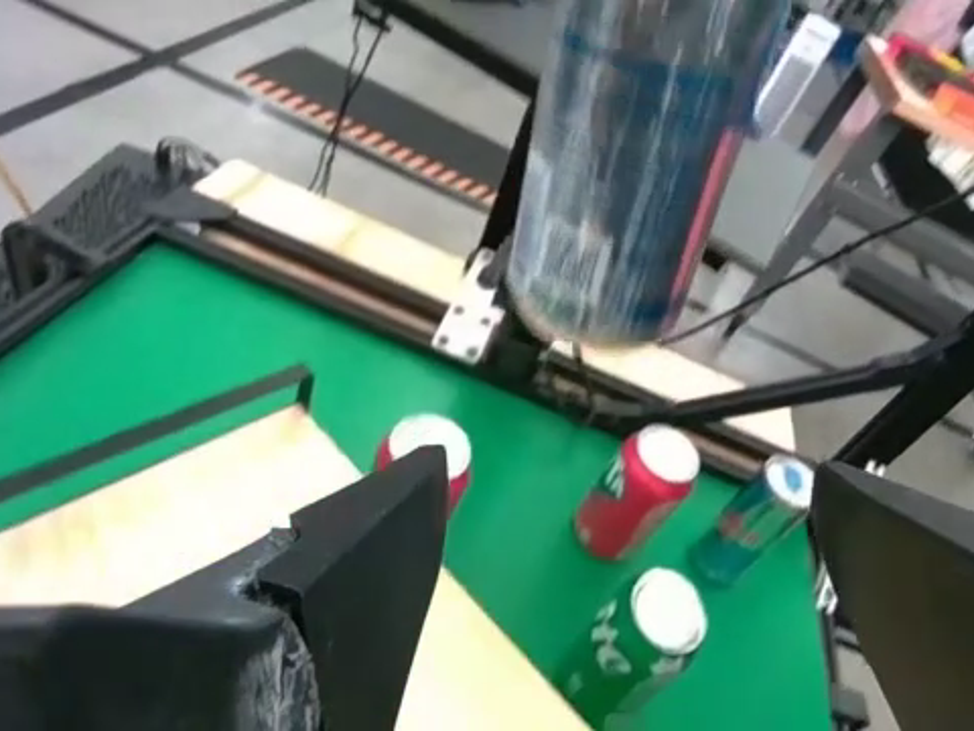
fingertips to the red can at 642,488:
41.8 cm
